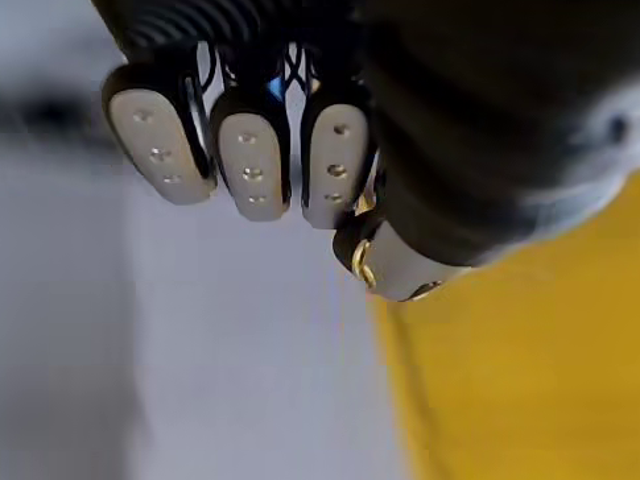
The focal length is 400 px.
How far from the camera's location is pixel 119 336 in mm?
671

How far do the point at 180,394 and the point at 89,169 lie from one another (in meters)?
0.456

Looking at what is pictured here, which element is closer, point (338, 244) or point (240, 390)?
point (338, 244)

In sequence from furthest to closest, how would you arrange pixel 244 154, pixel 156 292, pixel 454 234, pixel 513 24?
pixel 156 292, pixel 244 154, pixel 454 234, pixel 513 24

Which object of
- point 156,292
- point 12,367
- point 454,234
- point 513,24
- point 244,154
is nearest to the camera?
point 513,24

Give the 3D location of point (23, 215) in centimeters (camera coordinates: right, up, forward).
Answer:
(-49.6, 4.0, 65.9)

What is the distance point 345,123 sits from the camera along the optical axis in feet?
0.278

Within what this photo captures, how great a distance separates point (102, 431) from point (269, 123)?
0.700m

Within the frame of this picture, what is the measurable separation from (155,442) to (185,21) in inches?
28.77

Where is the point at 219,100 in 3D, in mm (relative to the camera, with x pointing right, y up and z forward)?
(-20, 28, 82)

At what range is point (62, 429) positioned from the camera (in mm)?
575

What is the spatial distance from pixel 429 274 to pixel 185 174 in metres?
0.061

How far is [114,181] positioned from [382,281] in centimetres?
80.3

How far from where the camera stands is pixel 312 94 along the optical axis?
0.084 m

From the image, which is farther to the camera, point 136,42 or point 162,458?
point 162,458

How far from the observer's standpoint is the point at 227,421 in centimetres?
72.1

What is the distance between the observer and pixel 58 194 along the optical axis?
70.5cm

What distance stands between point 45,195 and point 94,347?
28.0 cm

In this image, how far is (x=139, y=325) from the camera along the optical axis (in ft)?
2.289

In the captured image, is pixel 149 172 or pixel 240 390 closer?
pixel 149 172

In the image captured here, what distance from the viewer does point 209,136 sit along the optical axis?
0.288ft

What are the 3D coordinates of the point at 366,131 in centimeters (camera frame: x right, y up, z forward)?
(1.0, 2.3, 8.6)

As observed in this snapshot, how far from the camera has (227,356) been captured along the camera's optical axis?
2.521 ft
